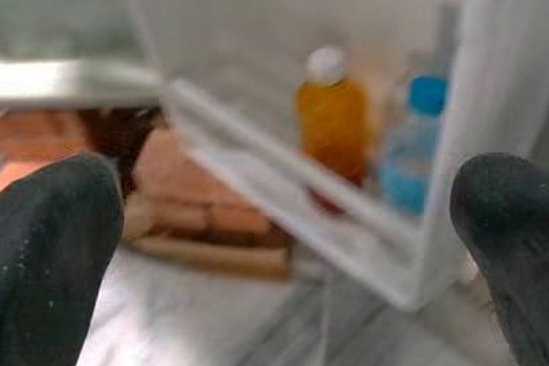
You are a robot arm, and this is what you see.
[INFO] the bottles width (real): 5.8 centimeters
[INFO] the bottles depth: 47.3 centimeters
